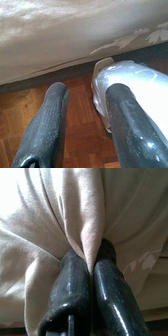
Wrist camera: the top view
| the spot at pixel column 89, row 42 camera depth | 184 millimeters |
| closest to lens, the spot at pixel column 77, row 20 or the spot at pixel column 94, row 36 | the spot at pixel column 77, row 20 |
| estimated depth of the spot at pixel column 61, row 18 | 139 millimeters |
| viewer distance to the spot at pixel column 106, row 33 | 173 millimeters |
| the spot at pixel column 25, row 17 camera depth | 135 millimeters |
